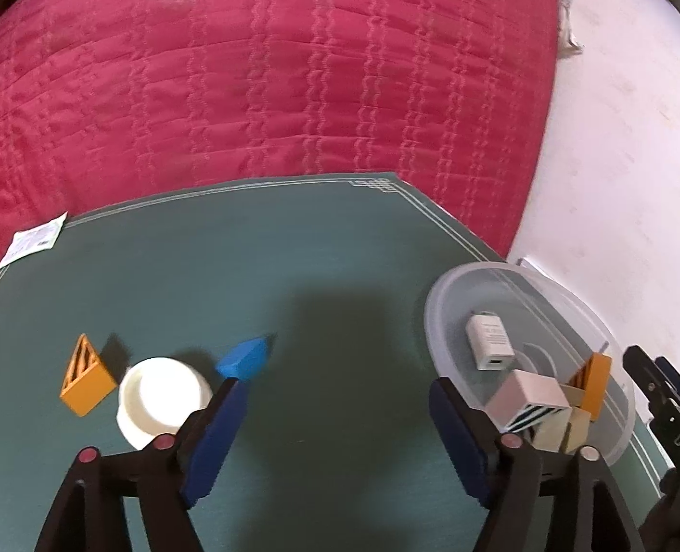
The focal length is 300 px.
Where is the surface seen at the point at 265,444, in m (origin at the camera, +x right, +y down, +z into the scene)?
(-0.045, 0.099, 0.152)

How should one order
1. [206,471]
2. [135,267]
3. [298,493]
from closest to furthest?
[206,471] < [298,493] < [135,267]

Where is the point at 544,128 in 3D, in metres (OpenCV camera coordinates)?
(0.592, -0.449, 0.636)

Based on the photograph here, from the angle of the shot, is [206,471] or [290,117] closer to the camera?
[206,471]

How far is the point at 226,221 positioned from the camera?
356mm

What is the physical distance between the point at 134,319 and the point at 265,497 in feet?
0.610

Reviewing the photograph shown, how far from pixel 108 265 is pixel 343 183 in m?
0.388

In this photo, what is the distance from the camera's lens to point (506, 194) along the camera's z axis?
0.720m

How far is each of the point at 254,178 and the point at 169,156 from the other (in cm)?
15.9

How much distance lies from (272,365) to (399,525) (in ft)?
0.446

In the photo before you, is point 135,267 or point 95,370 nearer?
point 95,370

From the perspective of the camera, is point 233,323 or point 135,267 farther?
point 135,267

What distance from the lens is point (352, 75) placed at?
0.439 meters

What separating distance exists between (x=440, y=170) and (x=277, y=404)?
0.602 m

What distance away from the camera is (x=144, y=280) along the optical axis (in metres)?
0.255

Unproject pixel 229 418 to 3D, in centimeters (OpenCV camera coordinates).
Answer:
(-3.7, 4.7, 8.6)

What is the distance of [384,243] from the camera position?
0.350 meters

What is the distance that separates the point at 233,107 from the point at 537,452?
53.2cm

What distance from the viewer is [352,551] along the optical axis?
0.104 m

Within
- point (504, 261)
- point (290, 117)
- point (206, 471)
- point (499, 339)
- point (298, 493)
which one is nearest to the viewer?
point (206, 471)

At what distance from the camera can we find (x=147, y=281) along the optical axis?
0.254m

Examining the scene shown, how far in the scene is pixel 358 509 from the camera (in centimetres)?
12.5

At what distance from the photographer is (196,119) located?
396 millimetres
